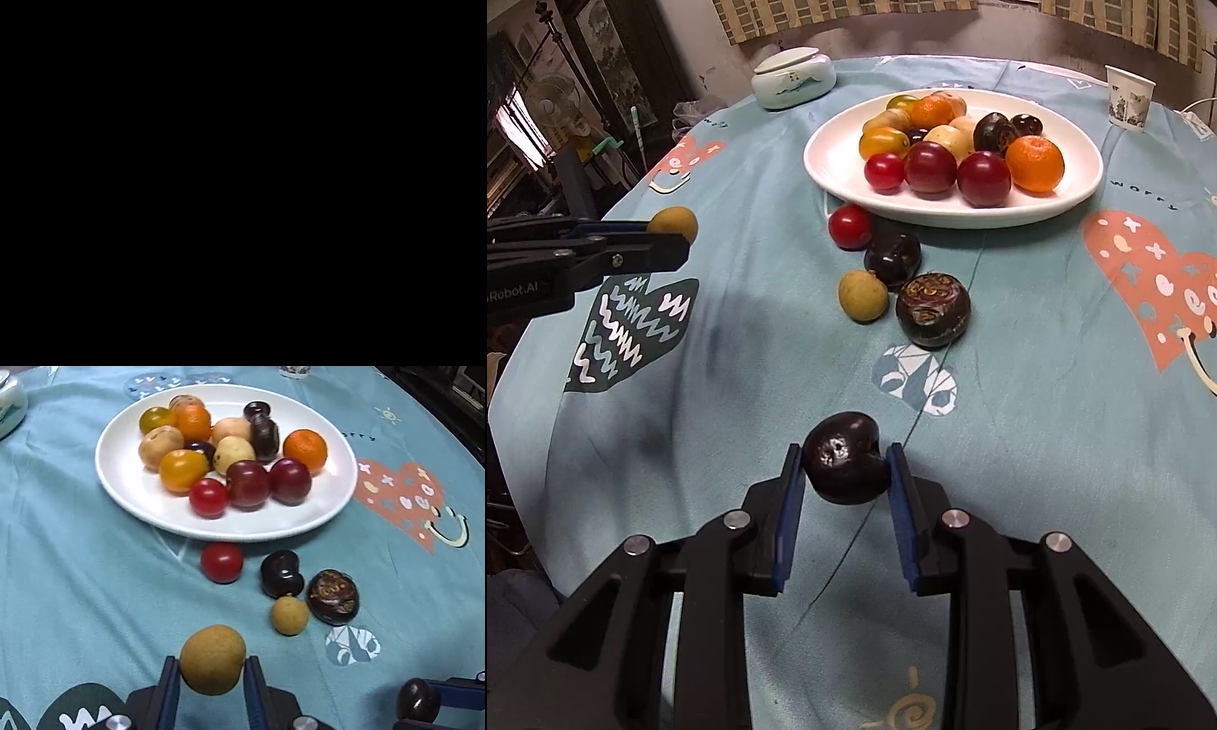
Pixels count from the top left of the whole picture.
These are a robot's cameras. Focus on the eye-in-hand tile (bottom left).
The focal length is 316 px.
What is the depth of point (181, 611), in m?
0.225
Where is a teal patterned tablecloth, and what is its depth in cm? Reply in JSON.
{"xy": [16, 566], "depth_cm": 23.7}
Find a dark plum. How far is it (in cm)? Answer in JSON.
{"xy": [281, 573], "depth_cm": 22.0}
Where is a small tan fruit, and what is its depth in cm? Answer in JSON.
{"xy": [290, 615], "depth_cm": 20.5}
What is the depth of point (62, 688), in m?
0.191
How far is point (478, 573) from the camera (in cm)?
25.4
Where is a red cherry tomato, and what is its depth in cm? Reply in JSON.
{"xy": [221, 561], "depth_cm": 22.4}
